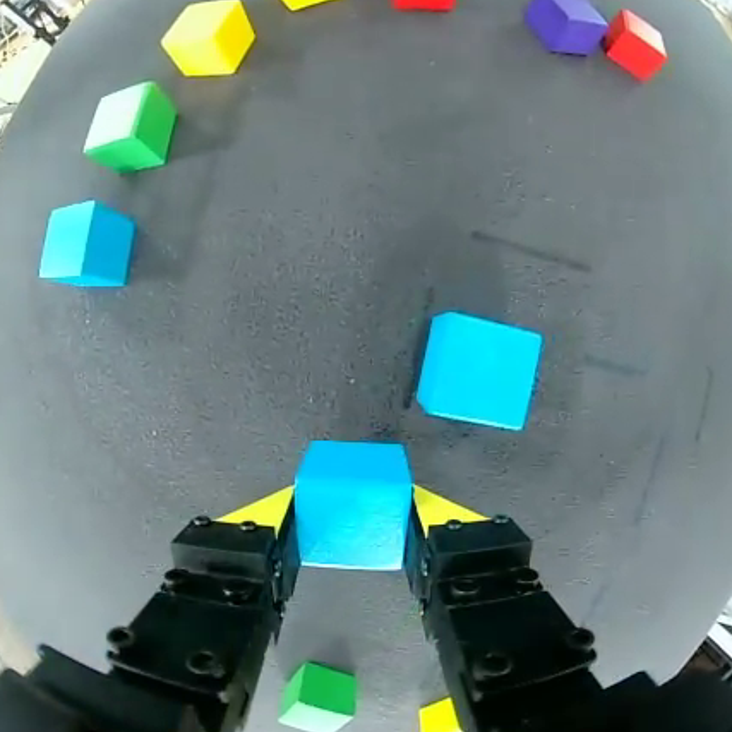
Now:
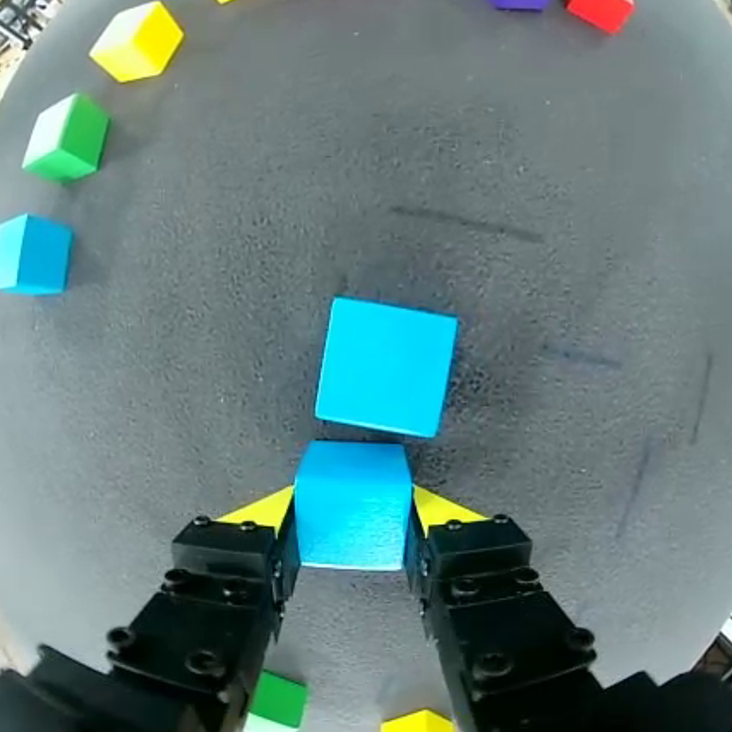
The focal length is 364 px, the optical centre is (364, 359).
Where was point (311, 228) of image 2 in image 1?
[402, 245]
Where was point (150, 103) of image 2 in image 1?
[221, 101]
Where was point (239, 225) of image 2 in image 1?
[331, 235]
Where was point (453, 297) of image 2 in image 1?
[521, 314]
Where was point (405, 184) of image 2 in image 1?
[483, 212]
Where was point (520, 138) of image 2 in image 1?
[574, 177]
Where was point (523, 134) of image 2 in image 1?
[577, 174]
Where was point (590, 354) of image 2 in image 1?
[624, 364]
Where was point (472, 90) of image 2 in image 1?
[535, 129]
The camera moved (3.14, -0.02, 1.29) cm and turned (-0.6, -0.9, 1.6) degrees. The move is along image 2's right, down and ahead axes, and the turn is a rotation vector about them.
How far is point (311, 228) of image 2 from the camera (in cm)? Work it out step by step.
In image 1: (402, 245)
Lens distortion: too large to triangulate
Depth by eye ≈ 11.1 cm
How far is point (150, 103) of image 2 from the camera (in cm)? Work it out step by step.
In image 1: (221, 101)
Lens distortion: too large to triangulate
Depth by eye ≈ 11.1 cm
